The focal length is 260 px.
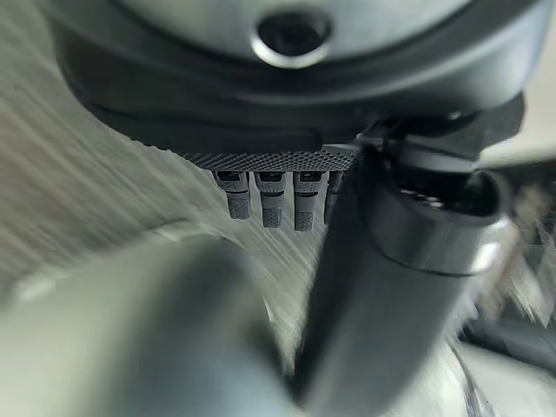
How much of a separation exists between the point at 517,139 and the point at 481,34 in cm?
61.1

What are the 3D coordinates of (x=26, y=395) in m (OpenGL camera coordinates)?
(-0.123, -0.082, -0.118)

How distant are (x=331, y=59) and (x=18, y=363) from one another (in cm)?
15.2

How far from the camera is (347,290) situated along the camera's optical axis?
0.197 ft

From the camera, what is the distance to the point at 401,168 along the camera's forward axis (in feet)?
0.177

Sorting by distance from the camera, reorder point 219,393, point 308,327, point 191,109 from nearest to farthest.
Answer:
point 191,109 < point 308,327 < point 219,393

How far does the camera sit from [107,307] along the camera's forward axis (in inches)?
4.99

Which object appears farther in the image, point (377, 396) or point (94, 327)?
point (94, 327)

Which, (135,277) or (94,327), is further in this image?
(135,277)

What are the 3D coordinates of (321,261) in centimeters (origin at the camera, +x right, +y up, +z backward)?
(0.8, -1.1, -6.8)

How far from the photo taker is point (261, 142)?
0.061 m

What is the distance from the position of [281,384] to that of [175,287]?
85mm

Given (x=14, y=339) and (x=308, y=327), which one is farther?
(x=14, y=339)

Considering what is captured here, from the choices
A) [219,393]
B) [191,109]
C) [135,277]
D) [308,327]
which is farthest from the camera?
[135,277]

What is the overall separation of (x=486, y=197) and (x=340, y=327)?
0.043 metres

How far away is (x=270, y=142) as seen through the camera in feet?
0.201

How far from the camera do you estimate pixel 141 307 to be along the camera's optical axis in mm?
121

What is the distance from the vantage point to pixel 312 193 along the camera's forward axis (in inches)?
5.95

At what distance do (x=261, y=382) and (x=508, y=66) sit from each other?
0.375 feet

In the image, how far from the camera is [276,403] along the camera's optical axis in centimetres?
9.5

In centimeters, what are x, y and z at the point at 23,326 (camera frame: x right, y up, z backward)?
(-13.1, -5.2, -12.7)

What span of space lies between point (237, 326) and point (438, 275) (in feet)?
0.345

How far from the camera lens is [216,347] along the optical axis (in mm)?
118
